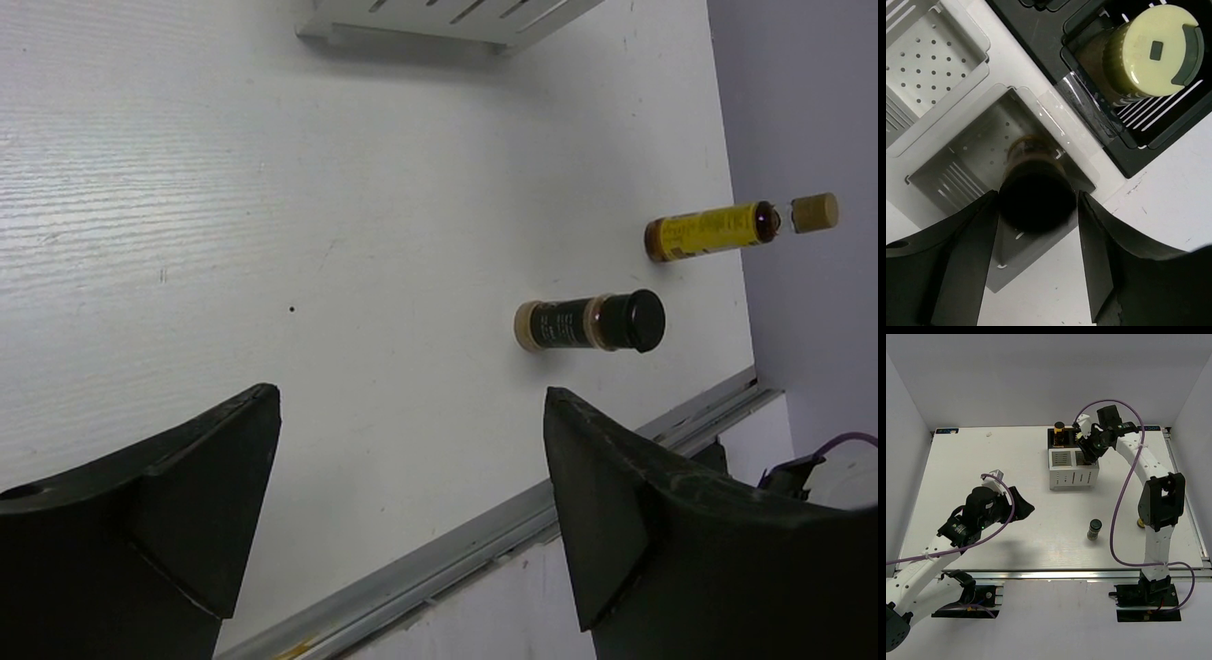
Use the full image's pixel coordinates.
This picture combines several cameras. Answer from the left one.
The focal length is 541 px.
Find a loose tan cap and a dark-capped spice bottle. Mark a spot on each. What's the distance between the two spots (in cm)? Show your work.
Loose tan cap: pixel (815, 210), depth ≈ 42.1 cm
Dark-capped spice bottle: pixel (590, 324), depth ≈ 36.4 cm
Offset in the image plane ≈ 21.6 cm
Depth offset = 42.1 - 36.4 = 5.7 cm
Straight-line distance = √(offset in the image plane² + depth offset²) = √(21.6² + 5.7²) = 22.3 cm
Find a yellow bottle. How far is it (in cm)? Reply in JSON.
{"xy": [702, 231], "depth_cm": 48.7}
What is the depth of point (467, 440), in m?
0.387
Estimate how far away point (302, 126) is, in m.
0.319
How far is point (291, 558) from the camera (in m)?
0.308
